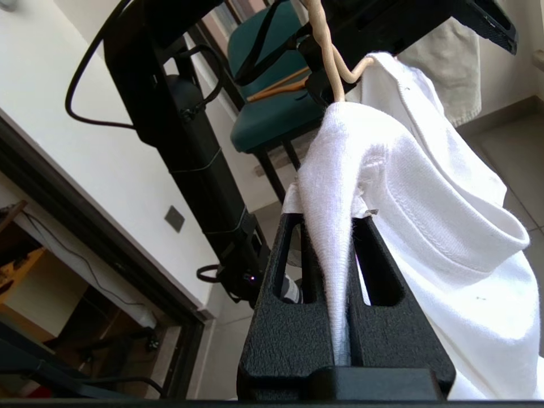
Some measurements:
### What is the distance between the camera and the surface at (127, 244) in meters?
1.29 m

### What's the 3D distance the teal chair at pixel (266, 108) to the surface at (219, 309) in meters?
0.84 m

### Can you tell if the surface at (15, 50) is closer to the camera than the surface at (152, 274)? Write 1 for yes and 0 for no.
1

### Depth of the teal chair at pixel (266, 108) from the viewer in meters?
1.16 m

